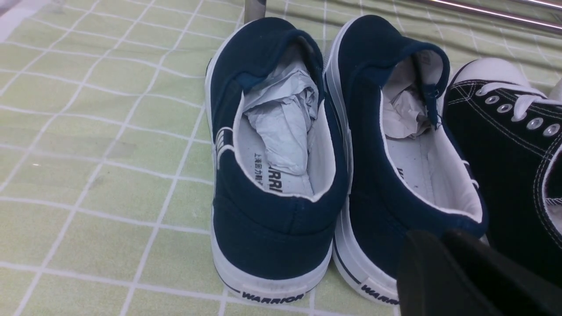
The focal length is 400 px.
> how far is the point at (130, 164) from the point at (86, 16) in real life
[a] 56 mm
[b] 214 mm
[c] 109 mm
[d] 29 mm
[b] 214 mm
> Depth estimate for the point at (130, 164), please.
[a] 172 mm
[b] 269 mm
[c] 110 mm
[b] 269 mm
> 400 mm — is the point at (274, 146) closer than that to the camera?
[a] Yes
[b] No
[a] Yes
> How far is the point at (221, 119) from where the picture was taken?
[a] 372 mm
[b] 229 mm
[b] 229 mm
